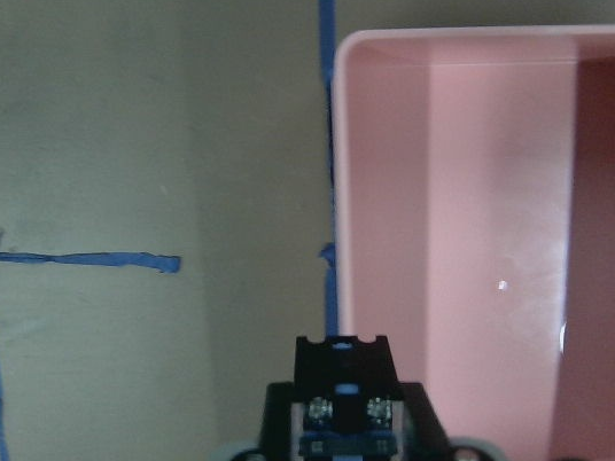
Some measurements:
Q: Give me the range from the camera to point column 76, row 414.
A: 38.2 cm
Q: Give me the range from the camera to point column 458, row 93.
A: 33.7 cm
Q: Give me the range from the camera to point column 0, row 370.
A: 37.0 cm
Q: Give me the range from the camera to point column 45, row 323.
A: 36.3 cm
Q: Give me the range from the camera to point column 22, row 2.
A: 31.2 cm
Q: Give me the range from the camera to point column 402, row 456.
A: 14.7 cm
